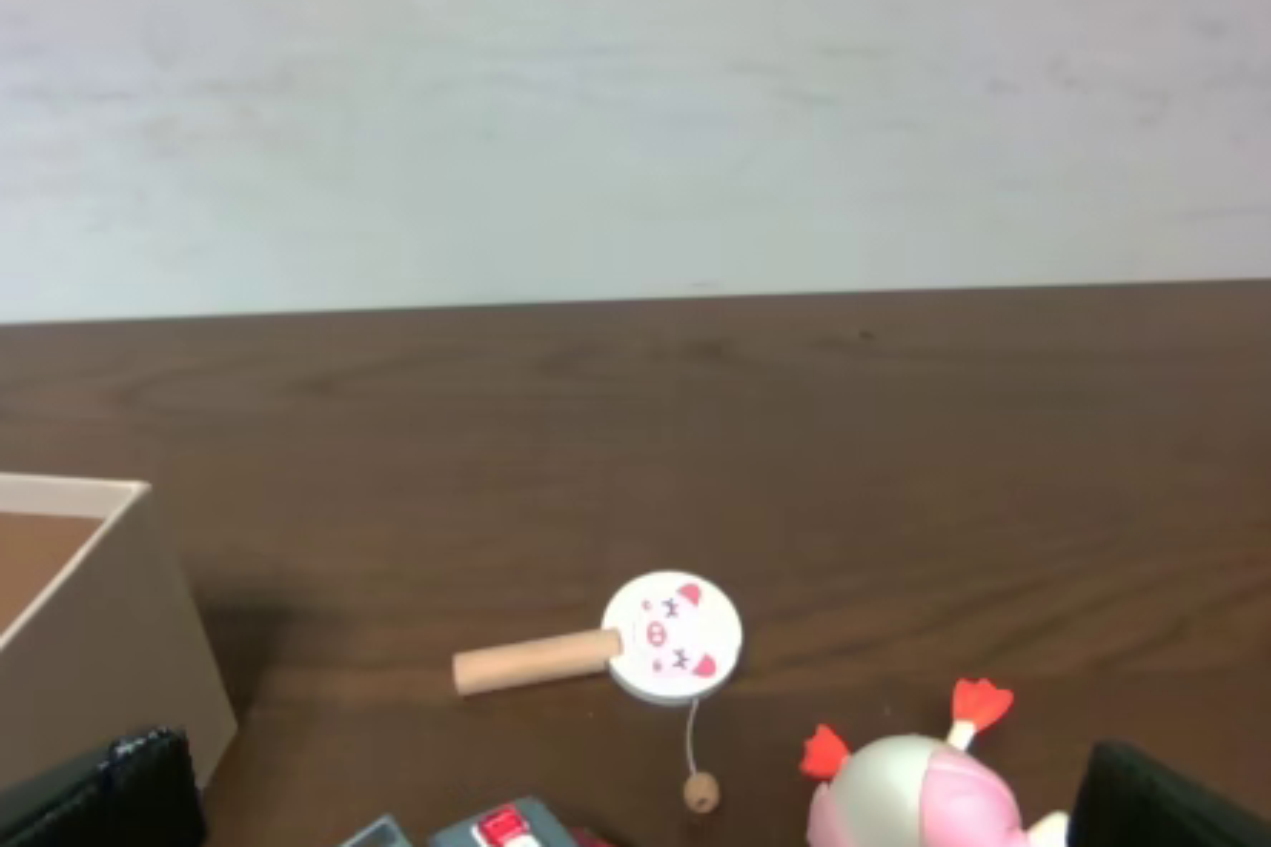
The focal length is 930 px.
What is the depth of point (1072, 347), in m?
0.550
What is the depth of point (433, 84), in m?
0.535
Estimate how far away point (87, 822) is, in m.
0.081
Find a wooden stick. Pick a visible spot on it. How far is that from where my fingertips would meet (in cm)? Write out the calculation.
Where the fingertips would meet: at (619, 809), depth ≈ 9.5 cm
Wooden stick: at (525, 662), depth ≈ 32.3 cm
Forward = object depth − fingertip depth = 32.3 − 9.5 = 22.8 cm
Right of the fingertips ≈ -3.3 cm
Down from the fingertips ≈ 3.3 cm
Total distance = √(forward² + right² + down²) = √(22.8² + (-3.3)² + 3.3²) = 23.3 cm
